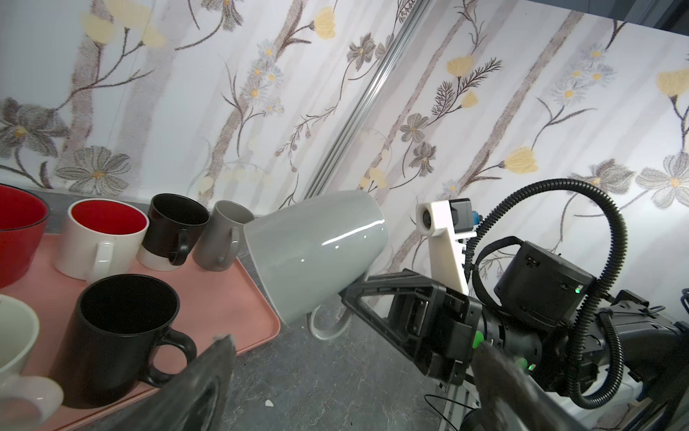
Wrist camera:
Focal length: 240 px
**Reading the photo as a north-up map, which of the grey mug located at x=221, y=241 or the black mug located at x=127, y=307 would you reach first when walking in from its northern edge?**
the grey mug

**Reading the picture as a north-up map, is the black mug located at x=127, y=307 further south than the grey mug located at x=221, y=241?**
yes

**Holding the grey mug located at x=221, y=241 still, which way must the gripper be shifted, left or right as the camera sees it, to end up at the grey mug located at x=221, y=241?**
left

